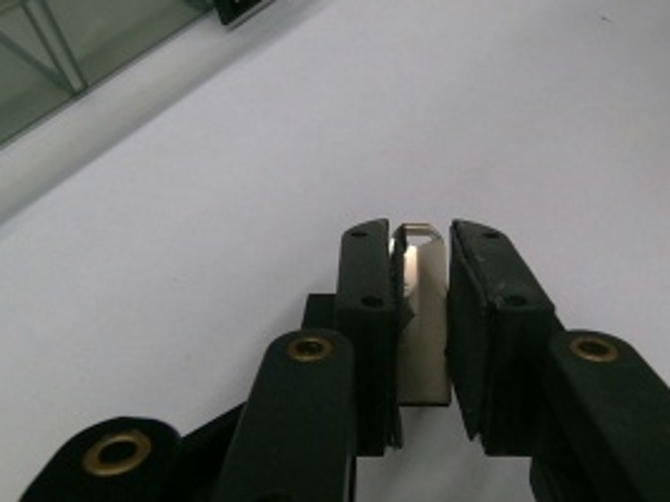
The z-distance from the camera to the surface at (628, 66) is 164 mm.
Relative to the camera, the surface at (227, 317) sits at a depth of 124 mm.
How much farther the surface at (425, 26) is than the surface at (347, 277) from the camera: 90 mm.
From the viewpoint of this photo, the surface at (565, 204) is 138 mm away.
Of the two, the surface at (329, 254) and the surface at (380, 370), the farther is the surface at (329, 254).
The segment joining the surface at (380, 370) and the surface at (425, 26) has a length of 134 mm.
Going straight from the surface at (329, 254) to the surface at (565, 204) covers 63 mm.
